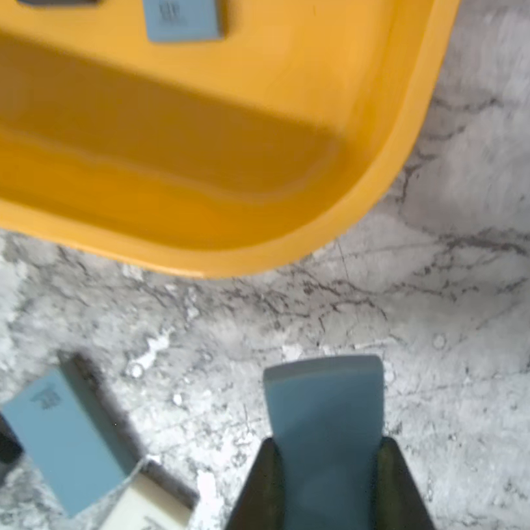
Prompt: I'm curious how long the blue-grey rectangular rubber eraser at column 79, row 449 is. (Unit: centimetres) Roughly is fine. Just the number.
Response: 4

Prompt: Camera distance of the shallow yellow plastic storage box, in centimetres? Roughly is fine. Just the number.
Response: 16

